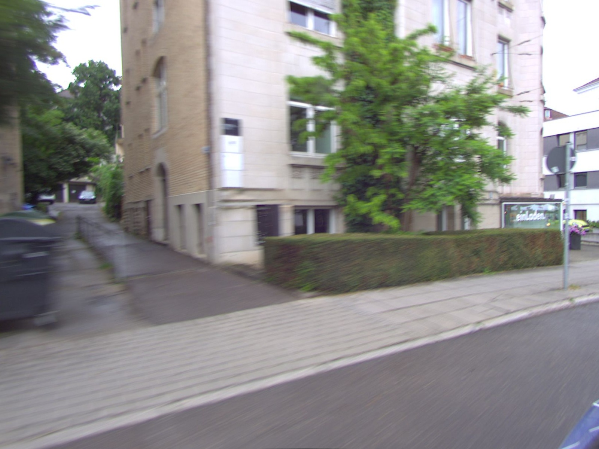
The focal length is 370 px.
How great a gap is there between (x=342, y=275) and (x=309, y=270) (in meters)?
0.69

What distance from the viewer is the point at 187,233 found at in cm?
1195

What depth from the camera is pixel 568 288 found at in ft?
24.4

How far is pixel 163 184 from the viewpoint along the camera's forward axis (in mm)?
15752

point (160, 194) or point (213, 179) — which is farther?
point (160, 194)

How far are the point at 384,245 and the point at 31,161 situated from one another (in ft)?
92.3

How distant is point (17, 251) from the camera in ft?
15.0

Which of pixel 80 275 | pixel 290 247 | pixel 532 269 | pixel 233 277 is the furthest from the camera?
pixel 532 269

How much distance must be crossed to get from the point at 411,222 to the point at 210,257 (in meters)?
5.51

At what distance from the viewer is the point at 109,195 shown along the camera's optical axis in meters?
30.9

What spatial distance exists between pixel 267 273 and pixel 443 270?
4.04 metres

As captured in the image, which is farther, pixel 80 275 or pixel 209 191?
pixel 209 191

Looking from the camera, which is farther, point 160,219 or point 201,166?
point 160,219

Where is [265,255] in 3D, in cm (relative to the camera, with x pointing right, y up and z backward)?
(-68, -60, -754)

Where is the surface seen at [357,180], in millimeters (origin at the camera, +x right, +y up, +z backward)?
(1822, 1334, -11599)

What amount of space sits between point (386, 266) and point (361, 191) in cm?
469

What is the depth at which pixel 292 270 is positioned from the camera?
6.76 m

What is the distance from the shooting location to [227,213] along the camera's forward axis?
955 centimetres

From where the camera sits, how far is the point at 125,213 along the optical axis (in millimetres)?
21443

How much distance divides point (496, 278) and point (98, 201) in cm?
5081

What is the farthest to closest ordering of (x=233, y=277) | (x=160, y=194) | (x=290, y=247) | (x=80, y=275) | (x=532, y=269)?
(x=160, y=194), (x=532, y=269), (x=80, y=275), (x=233, y=277), (x=290, y=247)

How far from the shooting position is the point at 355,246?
6987mm

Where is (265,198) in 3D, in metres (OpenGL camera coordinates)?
(-0.90, 0.70, -10.13)
